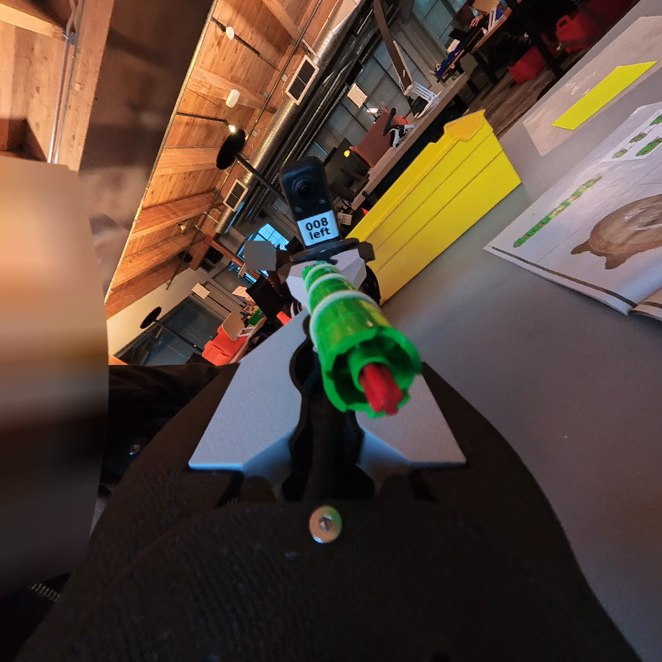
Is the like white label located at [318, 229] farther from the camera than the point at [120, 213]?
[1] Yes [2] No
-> [2]
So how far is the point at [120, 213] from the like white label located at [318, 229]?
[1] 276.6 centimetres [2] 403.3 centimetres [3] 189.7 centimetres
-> [2]
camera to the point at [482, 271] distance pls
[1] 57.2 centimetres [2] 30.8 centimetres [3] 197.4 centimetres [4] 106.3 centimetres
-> [2]
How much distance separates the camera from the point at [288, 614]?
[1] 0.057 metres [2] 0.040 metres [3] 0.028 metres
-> [2]
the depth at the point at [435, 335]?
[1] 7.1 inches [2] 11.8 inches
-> [2]
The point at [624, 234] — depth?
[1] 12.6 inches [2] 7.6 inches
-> [2]
